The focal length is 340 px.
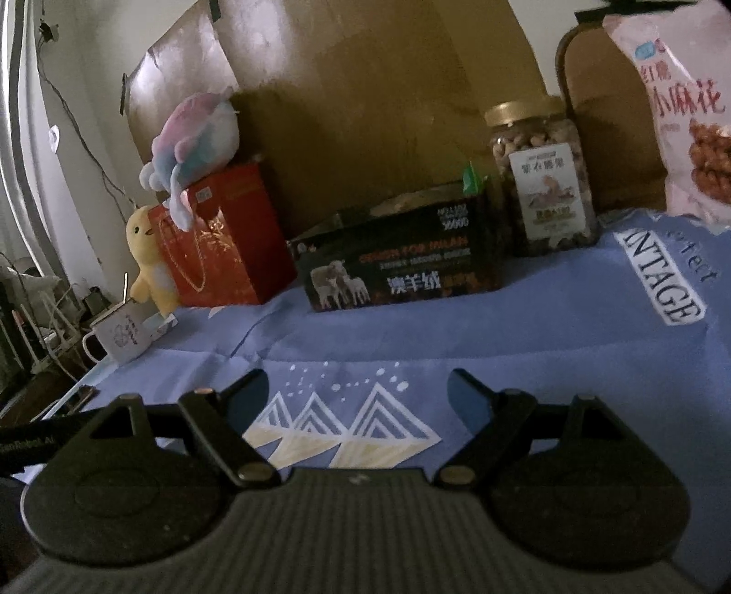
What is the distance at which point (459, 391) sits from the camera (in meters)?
0.106

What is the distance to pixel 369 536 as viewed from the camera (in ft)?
0.136

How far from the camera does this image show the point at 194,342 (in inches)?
14.44

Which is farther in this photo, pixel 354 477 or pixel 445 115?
pixel 445 115

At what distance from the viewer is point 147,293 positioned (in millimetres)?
517

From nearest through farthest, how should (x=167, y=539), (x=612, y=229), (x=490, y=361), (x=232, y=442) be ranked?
(x=167, y=539) → (x=232, y=442) → (x=490, y=361) → (x=612, y=229)

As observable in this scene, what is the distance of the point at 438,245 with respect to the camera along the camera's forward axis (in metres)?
0.249

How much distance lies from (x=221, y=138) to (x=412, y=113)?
0.784 ft

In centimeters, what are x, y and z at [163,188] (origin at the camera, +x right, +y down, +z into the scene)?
(-26.4, -14.4, 40.1)

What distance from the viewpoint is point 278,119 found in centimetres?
42.0

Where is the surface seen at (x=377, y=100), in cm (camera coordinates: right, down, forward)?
(2.7, -22.7, 35.8)

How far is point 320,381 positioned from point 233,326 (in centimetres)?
19.3

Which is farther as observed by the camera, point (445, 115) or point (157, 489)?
point (445, 115)

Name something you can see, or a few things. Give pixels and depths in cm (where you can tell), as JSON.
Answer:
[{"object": "red gift bag", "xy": [219, 241], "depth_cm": 40.3}, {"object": "pink snack bag", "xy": [680, 109]}, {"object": "black box", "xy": [402, 262], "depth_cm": 26.7}]

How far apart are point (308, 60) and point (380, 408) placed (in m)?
0.409

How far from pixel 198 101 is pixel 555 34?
1.425ft

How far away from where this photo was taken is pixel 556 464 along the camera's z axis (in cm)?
5.4

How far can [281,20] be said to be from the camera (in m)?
0.337
